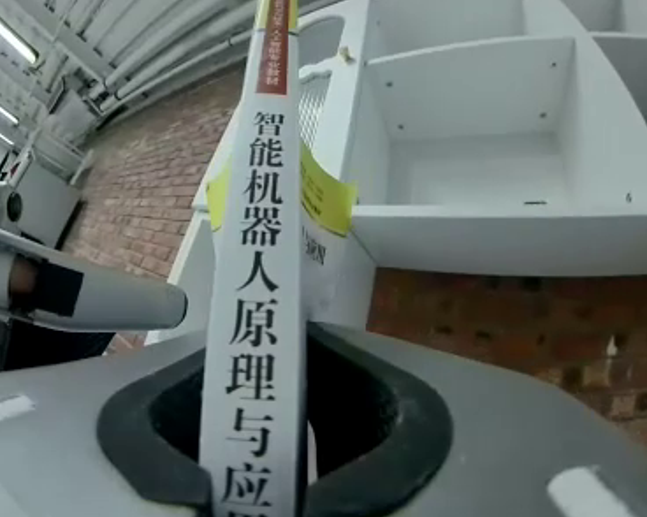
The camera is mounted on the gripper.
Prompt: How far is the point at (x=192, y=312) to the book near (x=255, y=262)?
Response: approx. 46.9 cm

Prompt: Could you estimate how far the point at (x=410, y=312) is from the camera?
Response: approx. 56.6 cm

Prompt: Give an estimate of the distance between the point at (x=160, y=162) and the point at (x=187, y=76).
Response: approx. 93.0 cm

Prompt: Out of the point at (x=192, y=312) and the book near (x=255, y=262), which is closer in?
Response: the book near (x=255, y=262)

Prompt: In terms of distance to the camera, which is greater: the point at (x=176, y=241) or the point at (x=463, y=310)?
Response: the point at (x=176, y=241)

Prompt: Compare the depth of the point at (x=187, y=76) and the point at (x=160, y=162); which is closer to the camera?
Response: the point at (x=160, y=162)

